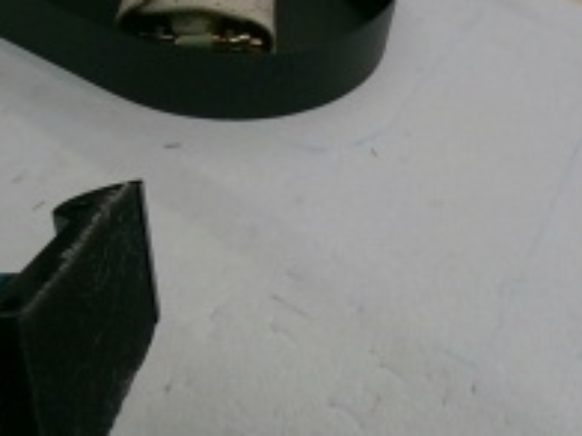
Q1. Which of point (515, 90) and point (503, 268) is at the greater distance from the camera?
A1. point (515, 90)

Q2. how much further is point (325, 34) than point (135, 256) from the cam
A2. 0.200 m

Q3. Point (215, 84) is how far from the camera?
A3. 0.245 m

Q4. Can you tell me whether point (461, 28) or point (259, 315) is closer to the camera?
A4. point (259, 315)

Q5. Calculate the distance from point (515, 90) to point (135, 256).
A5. 0.238 m

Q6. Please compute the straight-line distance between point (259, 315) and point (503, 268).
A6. 0.087 m

